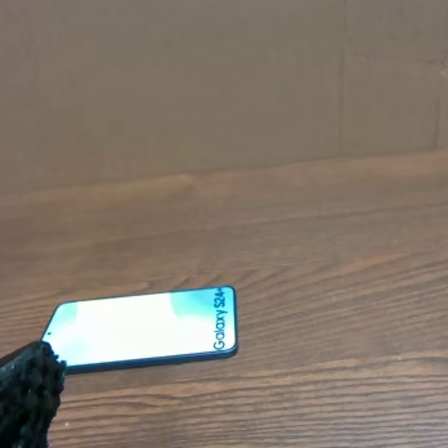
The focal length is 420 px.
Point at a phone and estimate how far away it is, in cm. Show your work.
Pixel: (151, 330)
Edges: (44, 340), (236, 320)
Size in the image = sqrt((236 - 44)**2 + (340 - 320)**2) = 193 px
Real size ~ 15.7 cm
Distance from the camera = focal length * real size / size in the image = 420 * 15.7 / 193 = 34.2 cm
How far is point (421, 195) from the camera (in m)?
0.508
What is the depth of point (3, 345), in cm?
34.4
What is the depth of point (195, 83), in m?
0.555
